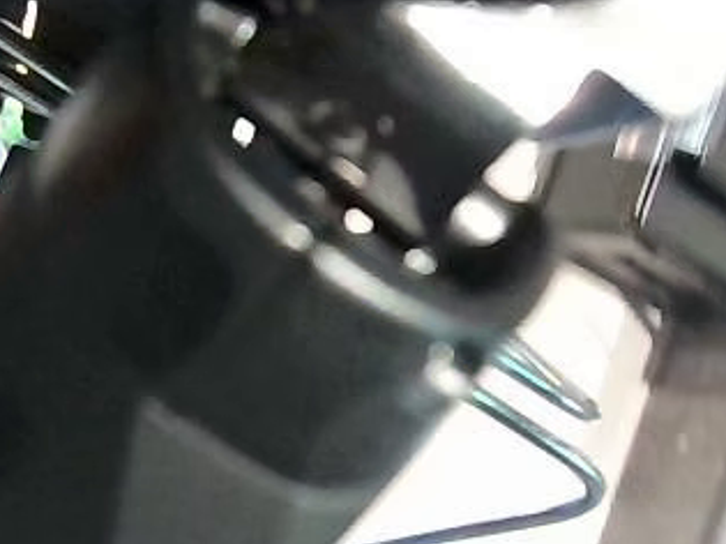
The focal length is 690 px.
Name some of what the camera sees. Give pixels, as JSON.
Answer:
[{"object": "wire handle", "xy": [593, 487]}]

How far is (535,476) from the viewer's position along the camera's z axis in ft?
3.202

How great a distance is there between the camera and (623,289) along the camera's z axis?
1.022 m

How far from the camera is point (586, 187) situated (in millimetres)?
781

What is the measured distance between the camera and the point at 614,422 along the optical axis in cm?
106.6
